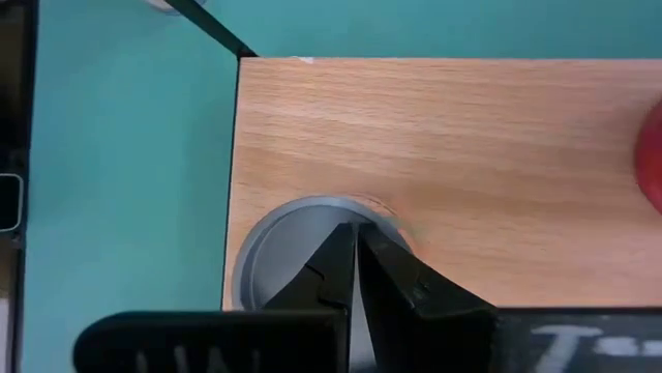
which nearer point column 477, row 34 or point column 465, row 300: point column 465, row 300
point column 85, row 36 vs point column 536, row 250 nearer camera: point column 536, row 250
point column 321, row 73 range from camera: 16.0 centimeters
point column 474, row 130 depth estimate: 14.5 centimeters
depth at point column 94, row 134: 24.6 centimeters
